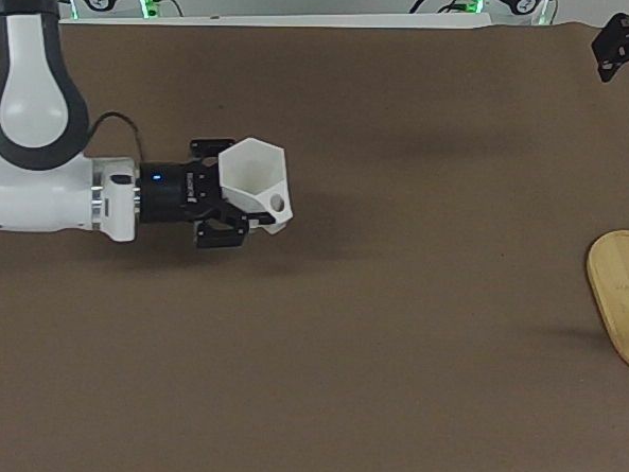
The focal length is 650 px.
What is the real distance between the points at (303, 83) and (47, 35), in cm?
57.9
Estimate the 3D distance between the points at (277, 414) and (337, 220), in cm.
29.7
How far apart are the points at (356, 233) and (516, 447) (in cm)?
35.3
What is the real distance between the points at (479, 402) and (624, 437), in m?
0.181
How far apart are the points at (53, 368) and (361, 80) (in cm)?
67.6
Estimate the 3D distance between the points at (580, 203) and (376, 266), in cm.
34.4
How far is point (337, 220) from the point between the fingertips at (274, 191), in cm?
19.1
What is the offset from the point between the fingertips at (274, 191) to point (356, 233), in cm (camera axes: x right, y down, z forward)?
11.9, 7.3, 14.9
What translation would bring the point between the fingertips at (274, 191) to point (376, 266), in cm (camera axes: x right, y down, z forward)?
14.4, 11.8, 11.8
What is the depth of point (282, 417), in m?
0.832
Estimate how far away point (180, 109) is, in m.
1.126
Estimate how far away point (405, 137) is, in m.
1.099
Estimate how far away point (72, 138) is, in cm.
65.2
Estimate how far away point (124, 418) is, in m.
0.828
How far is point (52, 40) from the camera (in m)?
0.651
